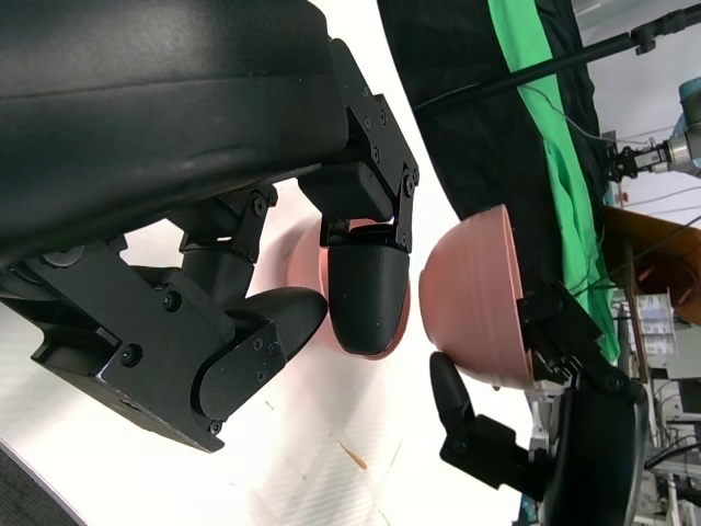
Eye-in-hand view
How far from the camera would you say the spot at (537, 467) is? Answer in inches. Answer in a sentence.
The spot at (537, 467) is at a depth of 9.3 inches.
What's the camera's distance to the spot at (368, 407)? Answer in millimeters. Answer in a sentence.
The z-distance from the camera to the spot at (368, 407) is 390 millimeters.
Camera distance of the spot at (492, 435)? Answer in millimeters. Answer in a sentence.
The spot at (492, 435) is at a depth of 240 millimeters.
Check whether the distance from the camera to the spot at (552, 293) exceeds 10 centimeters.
Yes.
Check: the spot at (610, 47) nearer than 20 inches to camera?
No.
